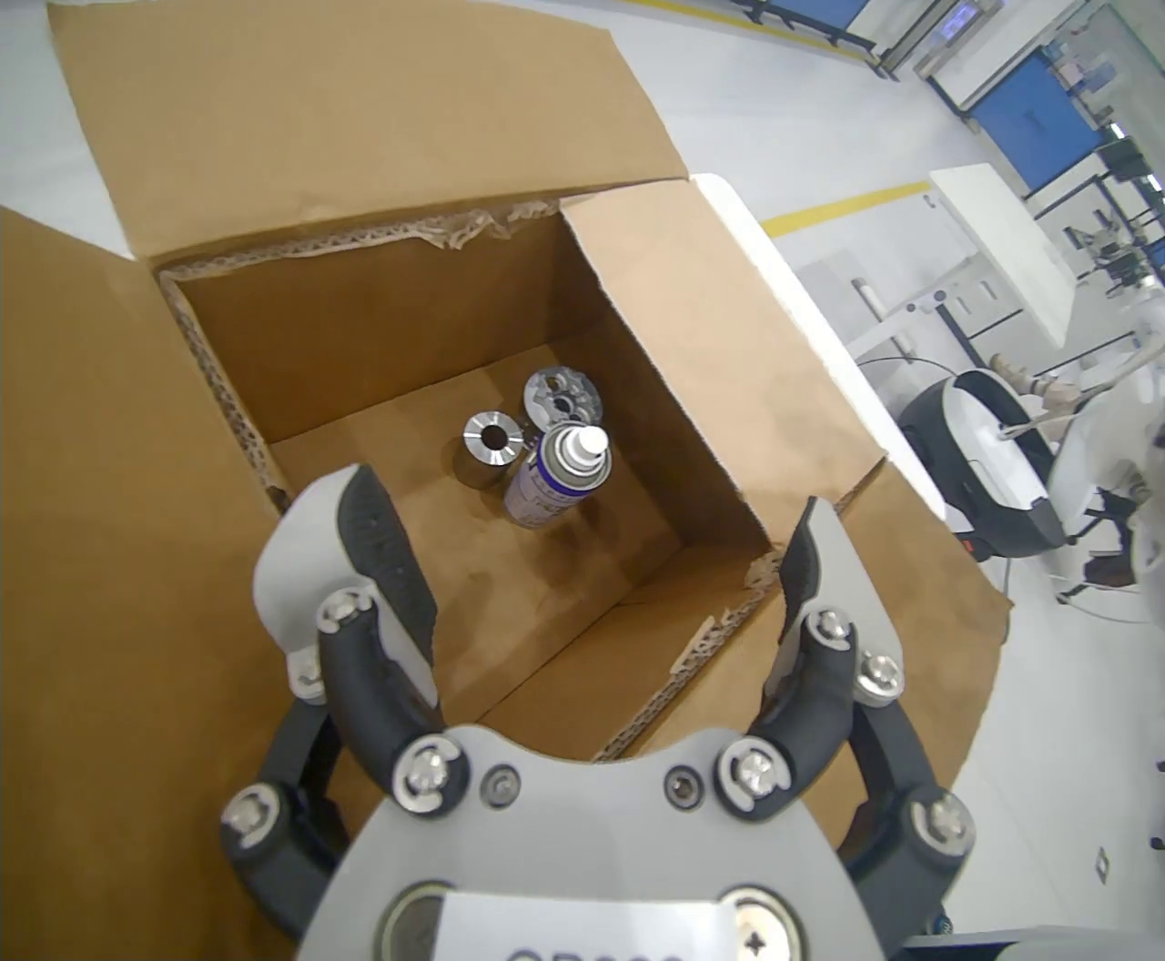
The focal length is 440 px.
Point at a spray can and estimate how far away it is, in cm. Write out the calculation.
Position in the image: (568, 465)
Edges: (533, 450), (582, 498)
Apparent span = √((582 − 533)² + (498 − 450)²) = 69 px
True span ≈ 4.0 cm
Distance from the camera = focal length × true span ÷ apparent span = 440 × 4.0 ÷ 69 = 25.5 cm
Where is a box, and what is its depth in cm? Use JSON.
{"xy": [374, 211], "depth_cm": 18.6}
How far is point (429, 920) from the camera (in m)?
0.048
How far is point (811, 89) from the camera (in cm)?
295.8
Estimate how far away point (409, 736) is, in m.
0.062
